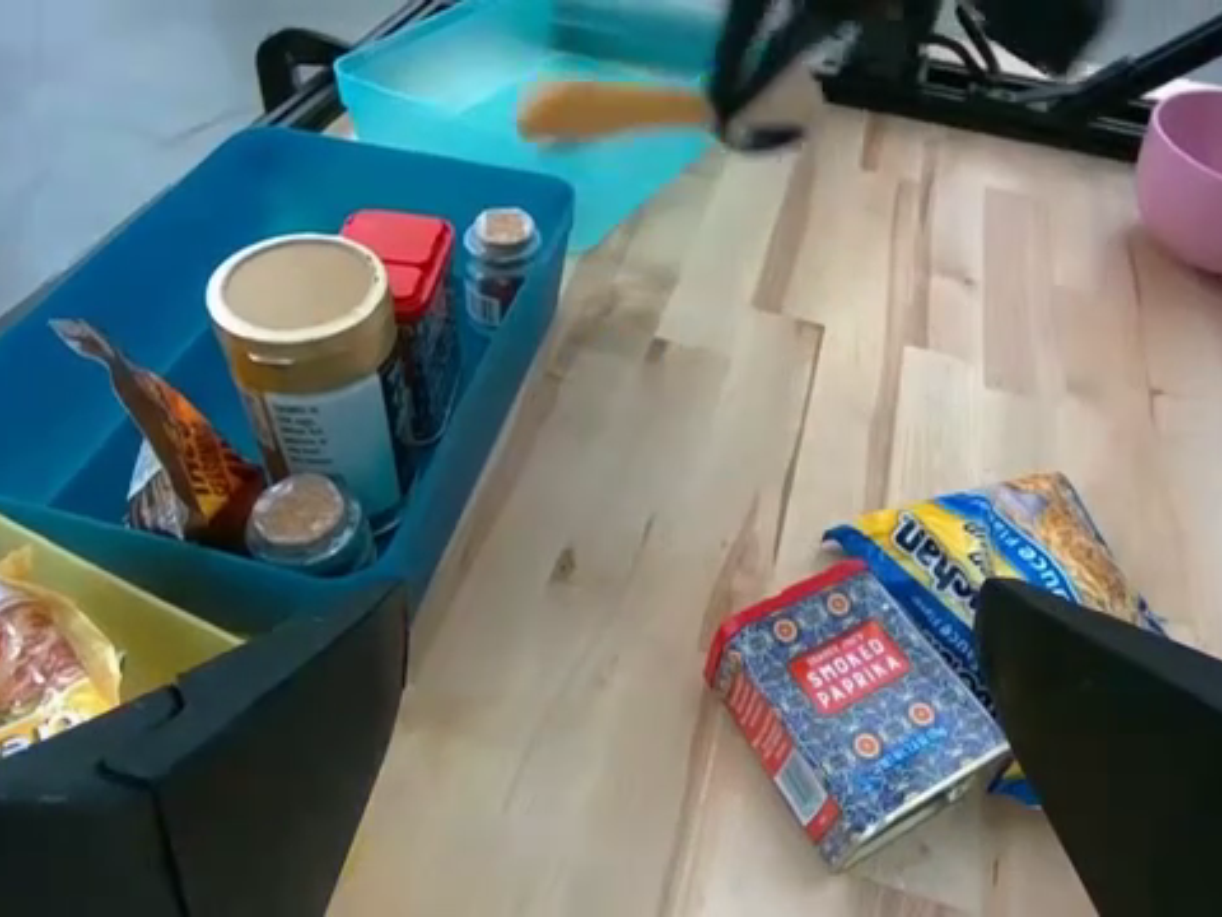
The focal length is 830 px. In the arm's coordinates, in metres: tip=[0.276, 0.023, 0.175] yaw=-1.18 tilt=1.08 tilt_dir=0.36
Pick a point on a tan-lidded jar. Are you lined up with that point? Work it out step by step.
Tan-lidded jar: at (299, 296)
Spot straight below the gripper: below the image
Gap right in the image ≈ -0.118 m
Gap up in the image ≈ 0.171 m
Image right, in the arm's axes = (cos(yaw), sin(yaw)) = (cos(-1.18), sin(-1.18)) = (0.381, -0.925)
Image up, in the arm's axes = (-sin(yaw), cos(yaw)) = (0.925, 0.381)
Move = gap right × image right + gap up × image up = -0.118 × (0.381, -0.925) + 0.171 × (0.925, 0.381) = (0.113, 0.174) m
Target = tip + move = (0.276, 0.023) + (0.113, 0.174) = (0.389, 0.197) m
Distance to move = √(0.113² + 0.174²) = 0.207 m
Lined up (within 0.02 m)? 0.207 ≥ 0.02, so no
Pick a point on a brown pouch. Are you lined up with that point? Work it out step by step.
Brown pouch: at (197, 485)
Spot straight below the gripper: below the image
Gap right in the image ≈ -0.147 m
Gap up in the image ≈ 0.120 m
Image right, in the arm's axes = (cos(yaw), sin(yaw)) = (cos(-1.18), sin(-1.18)) = (0.381, -0.925)
Image up, in the arm's axes = (-sin(yaw), cos(yaw)) = (0.925, 0.381)
Move = gap right × image right + gap up × image up = -0.147 × (0.381, -0.925) + 0.120 × (0.925, 0.381) = (0.055, 0.182) m
Target = tip + move = (0.276, 0.023) + (0.055, 0.182) = (0.331, 0.205) m
Distance to move = √(0.055² + 0.182²) = 0.190 m
Lined up (within 0.02 m)? 0.190 ≥ 0.02, so no
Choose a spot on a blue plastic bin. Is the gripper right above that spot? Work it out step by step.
Blue plastic bin: at (16, 436)
Spot straight below the gripper: below the image
Gap right in the image ≈ -0.245 m
Gap up in the image ≈ 0.167 m
Image right, in the arm's axes = (cos(yaw), sin(yaw)) = (cos(-1.18), sin(-1.18)) = (0.381, -0.925)
Image up, in the arm's axes = (-sin(yaw), cos(yaw)) = (0.925, 0.381)
Move = gap right × image right + gap up × image up = -0.245 × (0.381, -0.925) + 0.167 × (0.925, 0.381) = (0.061, 0.290) m
Target = tip + move = (0.276, 0.023) + (0.061, 0.290) = (0.337, 0.313) m
Distance to move = √(0.061² + 0.290²) = 0.296 m
Lined up (within 0.02 m)? 0.296 ≥ 0.02, so no
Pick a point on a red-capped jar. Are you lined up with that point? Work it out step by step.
Red-capped jar: at (406, 238)
Spot straight below the gripper: below the image
Gap right in the image ≈ -0.098 m
Gap up in the image ≈ 0.245 m
Image right, in the arm's axes = (cos(yaw), sin(yaw)) = (cos(-1.18), sin(-1.18)) = (0.381, -0.925)
Image up, in the arm's axes = (-sin(yaw), cos(yaw)) = (0.925, 0.381)
Move = gap right × image right + gap up × image up = -0.098 × (0.381, -0.925) + 0.245 × (0.925, 0.381) = (0.189, 0.184) m
Target = tip + move = (0.276, 0.023) + (0.189, 0.184) = (0.465, 0.207) m
Distance to move = √(0.189² + 0.184²) = 0.264 m
Lined up (within 0.02 m)? 0.264 ≥ 0.02, so no
